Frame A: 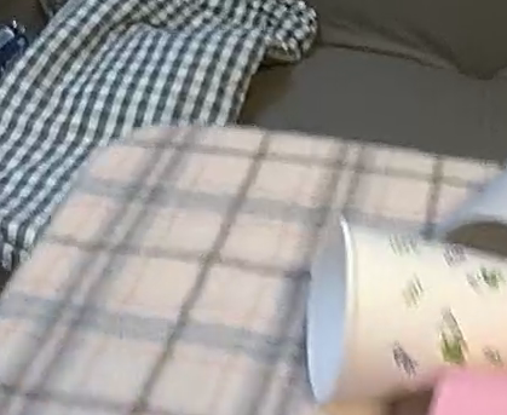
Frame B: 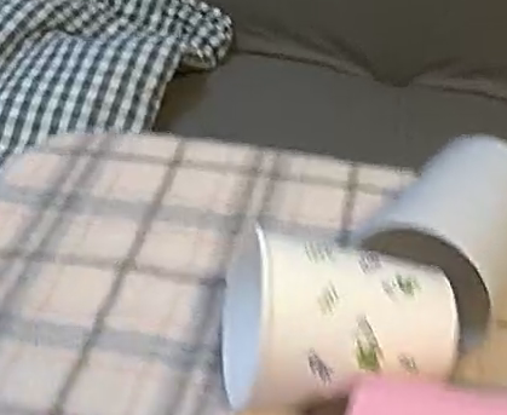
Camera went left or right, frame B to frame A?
Left.

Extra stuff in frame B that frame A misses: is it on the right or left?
Right.

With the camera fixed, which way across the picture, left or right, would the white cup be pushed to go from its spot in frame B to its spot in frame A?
Right.

